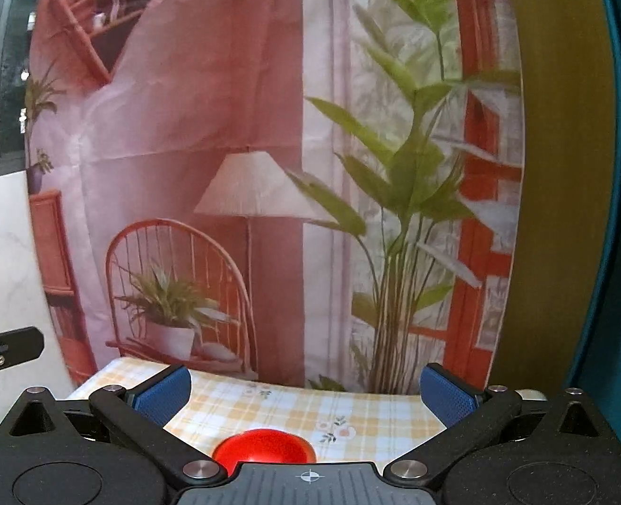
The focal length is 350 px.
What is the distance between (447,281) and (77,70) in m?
1.01

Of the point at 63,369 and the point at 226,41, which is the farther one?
the point at 63,369

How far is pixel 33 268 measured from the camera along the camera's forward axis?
37.87 inches

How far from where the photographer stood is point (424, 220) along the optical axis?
60.2cm

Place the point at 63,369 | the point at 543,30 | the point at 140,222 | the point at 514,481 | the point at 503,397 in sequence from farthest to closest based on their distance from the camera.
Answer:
1. the point at 63,369
2. the point at 140,222
3. the point at 543,30
4. the point at 503,397
5. the point at 514,481

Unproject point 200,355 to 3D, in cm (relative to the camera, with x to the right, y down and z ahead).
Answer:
(-26.7, 24.7, 80.0)

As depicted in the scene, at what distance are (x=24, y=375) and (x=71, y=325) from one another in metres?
0.38

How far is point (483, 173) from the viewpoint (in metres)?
0.55

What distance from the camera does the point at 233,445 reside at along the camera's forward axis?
44.1 centimetres

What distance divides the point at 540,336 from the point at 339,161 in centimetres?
57.0

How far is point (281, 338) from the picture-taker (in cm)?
74.0

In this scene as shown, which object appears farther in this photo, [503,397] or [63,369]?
[63,369]

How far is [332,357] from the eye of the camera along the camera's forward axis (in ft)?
2.37

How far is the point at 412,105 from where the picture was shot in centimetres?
55.5

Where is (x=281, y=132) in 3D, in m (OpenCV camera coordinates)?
(-0.053, -0.221, 0.620)

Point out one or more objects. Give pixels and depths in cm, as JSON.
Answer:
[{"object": "red bowl", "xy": [263, 447], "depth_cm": 44.5}, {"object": "yellow checked tablecloth", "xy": [294, 406], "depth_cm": 60.9}]

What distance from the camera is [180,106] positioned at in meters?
0.65

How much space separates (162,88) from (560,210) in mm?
849
